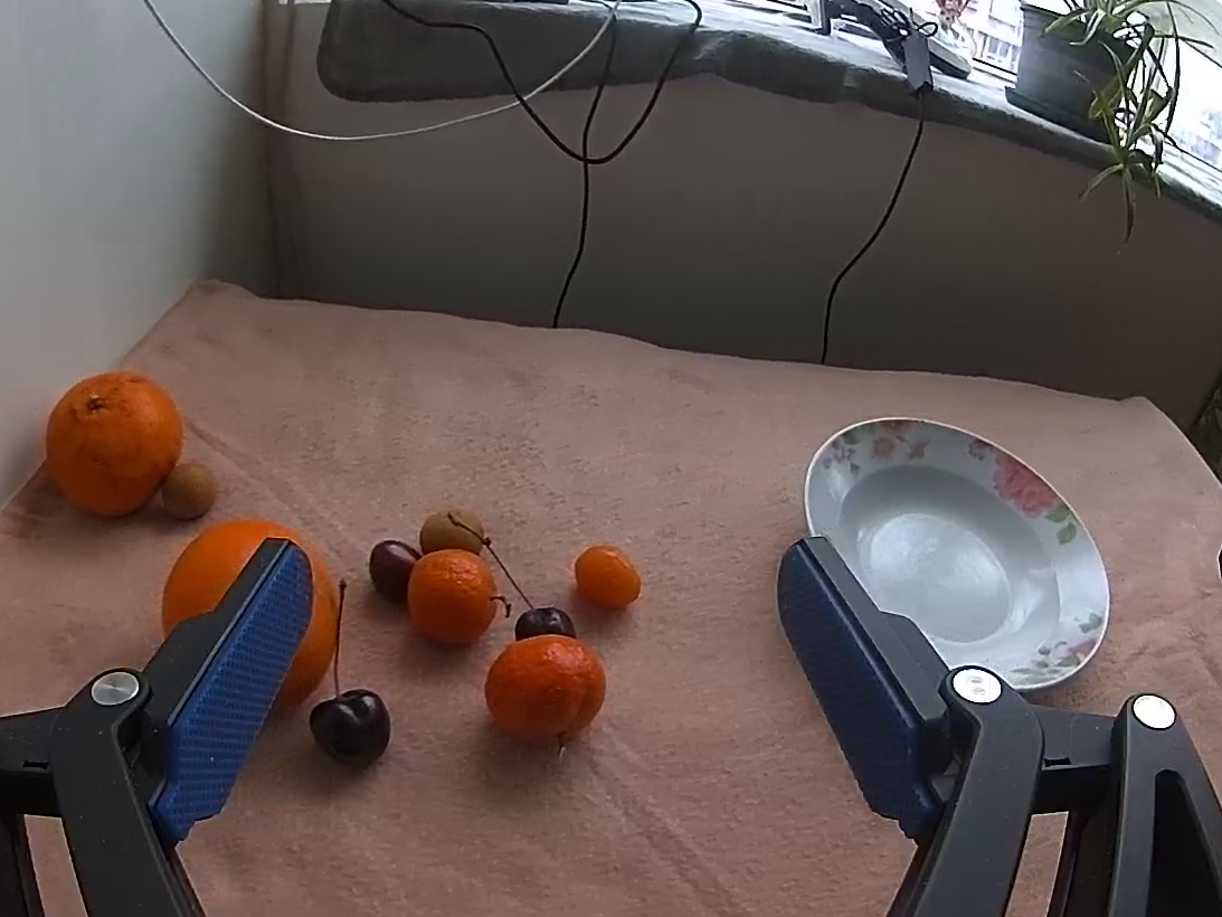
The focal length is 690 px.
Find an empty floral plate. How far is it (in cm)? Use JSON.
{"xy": [1045, 500], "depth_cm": 30.5}
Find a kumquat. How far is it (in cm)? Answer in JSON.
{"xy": [607, 576], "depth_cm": 27.0}
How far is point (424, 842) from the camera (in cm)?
18.1
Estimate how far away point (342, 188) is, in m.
0.55
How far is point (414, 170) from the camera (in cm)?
53.6
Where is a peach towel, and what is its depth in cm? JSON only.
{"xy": [559, 869], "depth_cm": 17.7}
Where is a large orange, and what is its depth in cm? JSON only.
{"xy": [111, 443], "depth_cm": 26.0}
